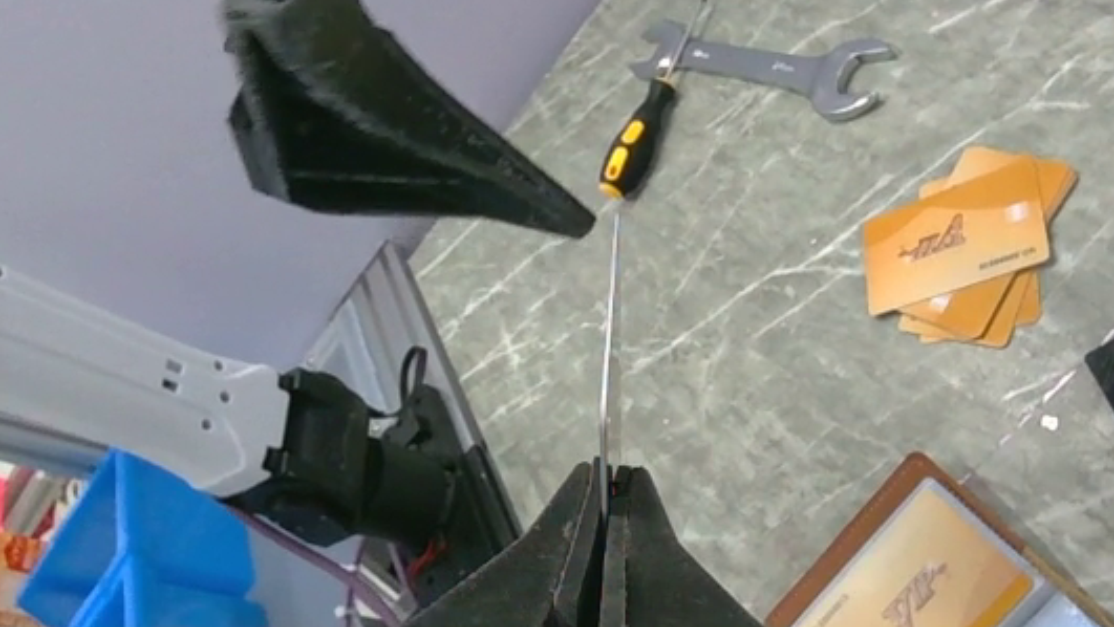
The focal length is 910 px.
Prompt: What's the overall length of the orange-tan credit card at (x=972, y=235)? Report lengths in mm. Format: JSON
Response: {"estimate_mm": 83}

Prompt: How far is the wrench at (x=804, y=74) from the yellow-handled screwdriver at (x=632, y=154)? Report lengths in mm. Format: JSON
Response: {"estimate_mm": 122}

Prompt: Figure out whether the wrench or the orange-tan credit card at (x=972, y=235) is nearer the camera. Format: JSON
Response: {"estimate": "orange-tan credit card"}

